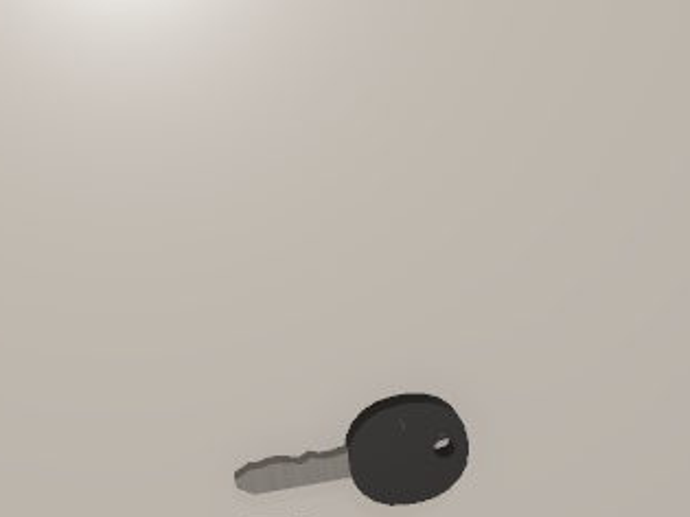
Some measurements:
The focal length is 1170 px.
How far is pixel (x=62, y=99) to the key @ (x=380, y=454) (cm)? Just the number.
8.7
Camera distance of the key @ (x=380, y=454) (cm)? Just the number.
21.8
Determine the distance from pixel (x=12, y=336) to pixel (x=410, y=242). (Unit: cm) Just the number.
7.0
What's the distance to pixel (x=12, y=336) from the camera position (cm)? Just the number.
19.6
